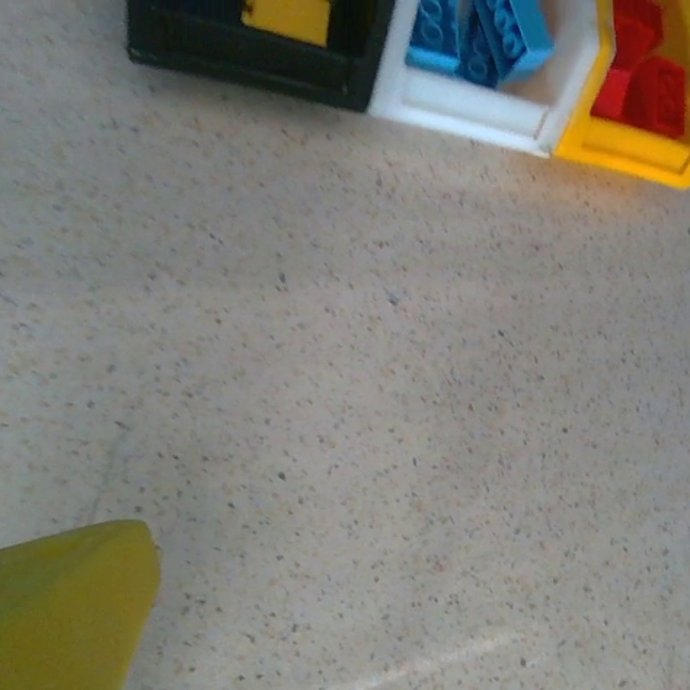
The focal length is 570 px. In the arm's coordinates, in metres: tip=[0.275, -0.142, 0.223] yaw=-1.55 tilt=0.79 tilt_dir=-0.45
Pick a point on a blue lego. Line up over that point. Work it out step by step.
Blue lego: at (513, 22)
Where the gripper would land: (259, 498)
Offset right in the image ≈ 0.120 m
Offset up in the image ≈ 0.277 m
Image right, in the arm's axes = (cos(yaw), sin(yaw)) = (cos(-1.55), sin(-1.55)) = (0.021, -1.000)
Image up, in the arm's axes = (-sin(yaw), cos(yaw)) = (1.000, 0.021)
Move = offset right · image right + offset up · image up = 0.120 · (0.021, -1.000) + 0.277 · (1.000, 0.021) = (0.280, -0.114) m
Target = tip + move = (0.275, -0.142) + (0.280, -0.114) = (0.555, -0.256) m
Length of the move = √(0.280² + (-0.114)²) = 0.302 m
Lined up before the move (within 0.02 m)? 0.302 ≥ 0.02, so no
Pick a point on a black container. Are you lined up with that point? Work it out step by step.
Black container: at (200, 37)
Where the gripper would land: (259, 498)
Offset right in the image ≈ -0.049 m
Offset up in the image ≈ 0.218 m
Image right, in the arm's axes = (cos(yaw), sin(yaw)) = (cos(-1.55), sin(-1.55)) = (0.021, -1.000)
Image up, in the arm's axes = (-sin(yaw), cos(yaw)) = (1.000, 0.021)
Move = offset right · image right + offset up · image up = -0.049 · (0.021, -1.000) + 0.218 · (1.000, 0.021) = (0.217, 0.054) m
Target = tip + move = (0.275, -0.142) + (0.217, 0.054) = (0.492, -0.088) m
Length of the move = √(0.217² + 0.054²) = 0.224 m
Lined up (within 0.02 m)? 0.224 ≥ 0.02, so no
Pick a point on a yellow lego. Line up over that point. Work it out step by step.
Yellow lego: at (300, 21)
Where the gripper would land: (259, 498)
Offset right in the image ≈ -0.002 m
Offset up in the image ≈ 0.247 m
Image right, in the arm's axes = (cos(yaw), sin(yaw)) = (cos(-1.55), sin(-1.55)) = (0.021, -1.000)
Image up, in the arm's axes = (-sin(yaw), cos(yaw)) = (1.000, 0.021)
Move = offset right · image right + offset up · image up = -0.002 · (0.021, -1.000) + 0.247 · (1.000, 0.021) = (0.247, 0.007) m
Target = tip + move = (0.275, -0.142) + (0.247, 0.007) = (0.522, -0.135) m
Length of the move = √(0.247² + 0.007²) = 0.247 m
Lined up before the move (within 0.02 m)? 0.247 ≥ 0.02, so no
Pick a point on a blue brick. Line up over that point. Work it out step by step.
Blue brick: at (478, 66)
Where the gripper would land: (259, 498)
Offset right in the image ≈ 0.110 m
Offset up in the image ≈ 0.263 m
Image right, in the arm's axes = (cos(yaw), sin(yaw)) = (cos(-1.55), sin(-1.55)) = (0.021, -1.000)
Image up, in the arm's axes = (-sin(yaw), cos(yaw)) = (1.000, 0.021)
Move = offset right · image right + offset up · image up = 0.110 · (0.021, -1.000) + 0.263 · (1.000, 0.021) = (0.265, -0.104) m
Target = tip + move = (0.275, -0.142) + (0.265, -0.104) = (0.540, -0.246) m
Length of the move = √(0.265² + (-0.104)²) = 0.285 m
Lined up before the move (within 0.02 m)? 0.285 ≥ 0.02, so no
